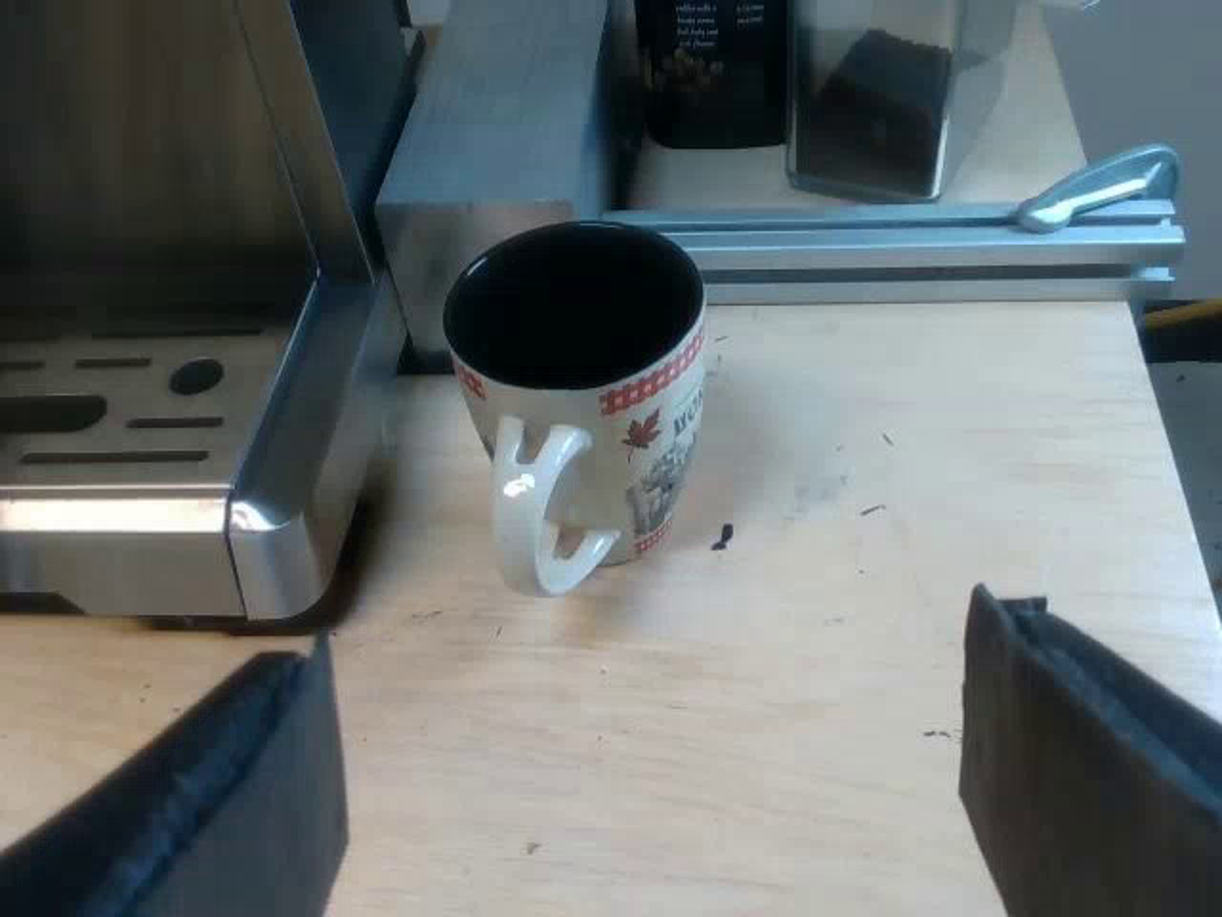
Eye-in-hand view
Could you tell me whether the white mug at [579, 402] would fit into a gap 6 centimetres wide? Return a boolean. False
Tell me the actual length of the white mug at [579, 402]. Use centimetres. 11.8
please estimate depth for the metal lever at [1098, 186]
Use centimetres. 48.2
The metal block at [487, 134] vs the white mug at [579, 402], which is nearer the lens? white mug
